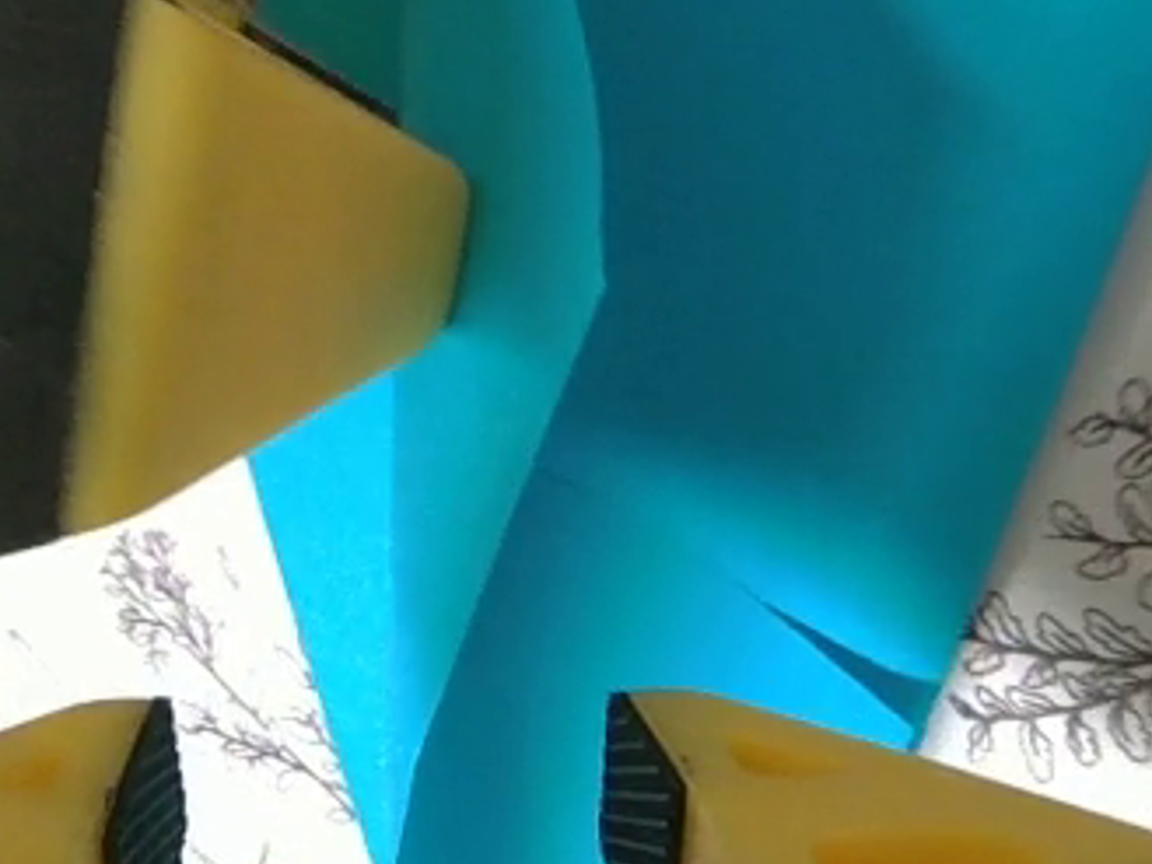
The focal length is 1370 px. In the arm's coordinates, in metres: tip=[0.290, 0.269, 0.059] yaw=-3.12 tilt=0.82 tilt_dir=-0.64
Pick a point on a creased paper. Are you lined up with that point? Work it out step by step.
Creased paper: pixel (894, 29)
Spot straight below the gripper: (696, 624)
Offset right in the picture ≈ 0.020 m
Offset up in the picture ≈ 0.053 m
Picture right, in the arm's axes = (cos(yaw), sin(yaw)) = (cos(-3.12), sin(-3.12)) = (-1.000, -0.022)
Picture up, in the arm's axes = (-sin(yaw), cos(yaw)) = (0.022, -1.000)
Move = offset right * picture right + offset up * picture up = 0.020 * (-1.000, -0.022) + 0.053 * (0.022, -1.000) = (-0.019, -0.053) m
Target = tip + move = (0.290, 0.269) + (-0.019, -0.053) = (0.271, 0.216) m
Length of the move = sqrt((-0.019)^2 + (-0.053)^2) = 0.056 m
Lined up (within 0.02 m)? 0.056 >= 0.02, so no
